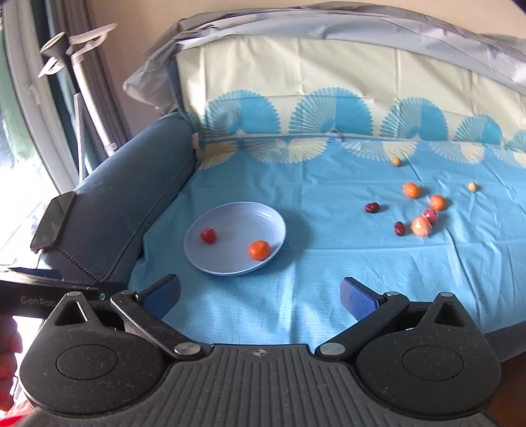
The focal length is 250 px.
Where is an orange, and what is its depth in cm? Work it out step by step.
Position in the image: (260, 249)
Edge pixels: (248, 250), (270, 250)
Size in the image = 270 − 248 = 22 px
True size ≈ 3.9 cm
Depth = focal length × true size / size in the image = 250 × 3.9 / 22 = 44.3 cm
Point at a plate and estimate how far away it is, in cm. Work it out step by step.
Position in the image: (240, 223)
Edge pixels: (184, 250), (285, 227)
Size in the image = √((285 − 184)² + (250 − 227)²) = 104 px
True size ≈ 19.7 cm
Depth = focal length × true size / size in the image = 250 × 19.7 / 104 = 47.4 cm
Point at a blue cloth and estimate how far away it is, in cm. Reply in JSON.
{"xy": [251, 304], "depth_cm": 37.0}
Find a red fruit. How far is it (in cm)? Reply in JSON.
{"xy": [207, 235], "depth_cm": 47.7}
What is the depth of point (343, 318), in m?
0.324
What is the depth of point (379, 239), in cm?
42.6
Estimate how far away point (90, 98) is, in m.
0.685
